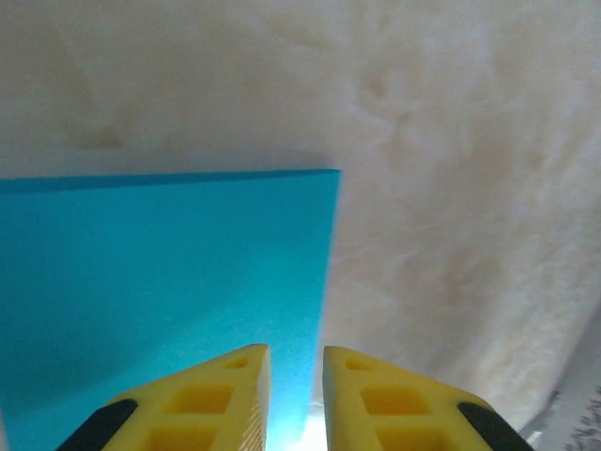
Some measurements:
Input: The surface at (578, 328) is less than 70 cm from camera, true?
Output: Yes.
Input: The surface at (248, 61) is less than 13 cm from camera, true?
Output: Yes.
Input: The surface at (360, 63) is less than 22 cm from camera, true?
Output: Yes.
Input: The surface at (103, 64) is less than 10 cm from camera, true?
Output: Yes.
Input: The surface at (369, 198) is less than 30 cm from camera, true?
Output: Yes.
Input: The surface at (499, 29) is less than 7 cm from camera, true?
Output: No.
